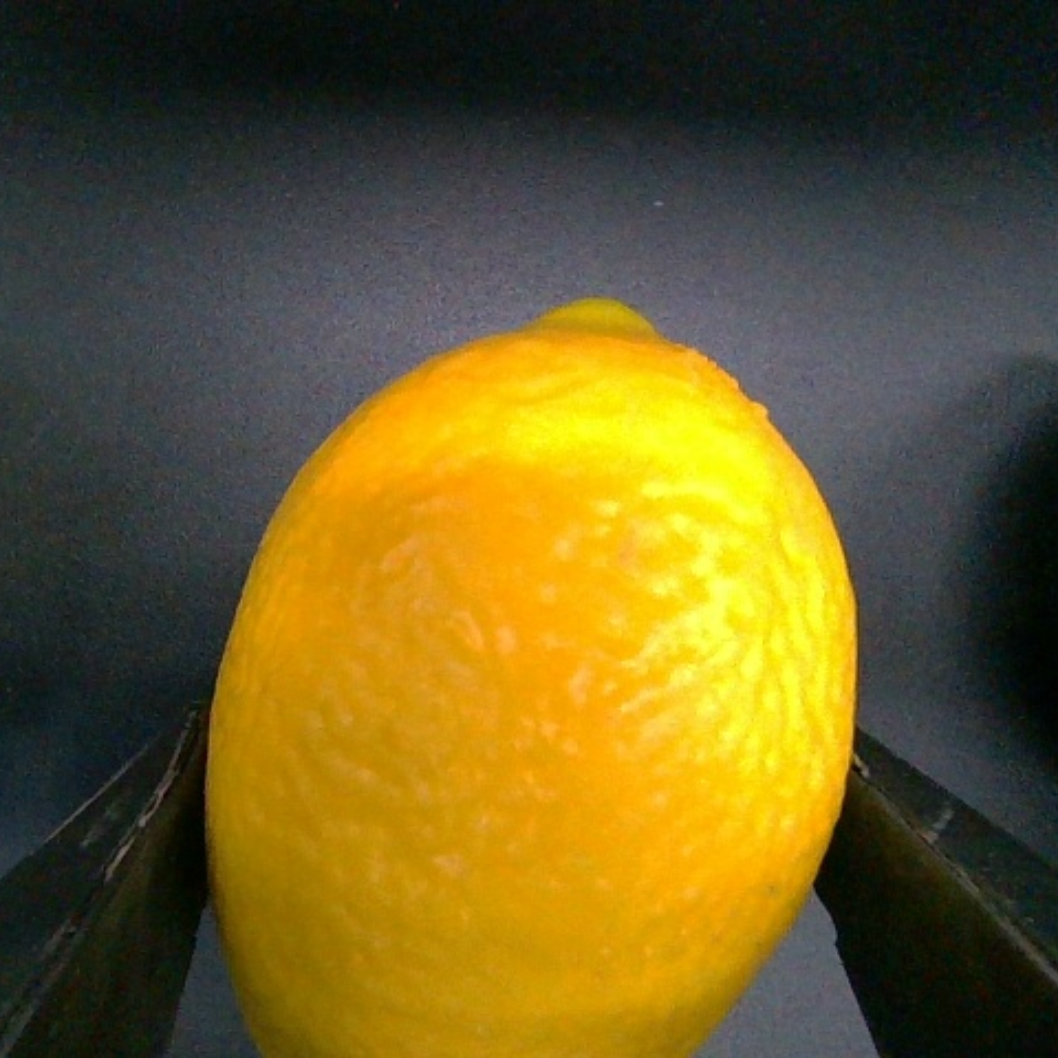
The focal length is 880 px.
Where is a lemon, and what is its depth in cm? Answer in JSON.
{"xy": [534, 684], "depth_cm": 6.4}
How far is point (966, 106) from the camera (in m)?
0.14
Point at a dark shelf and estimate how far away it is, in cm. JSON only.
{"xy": [382, 201], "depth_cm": 13.4}
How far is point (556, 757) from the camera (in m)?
0.06
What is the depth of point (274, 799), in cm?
7.0
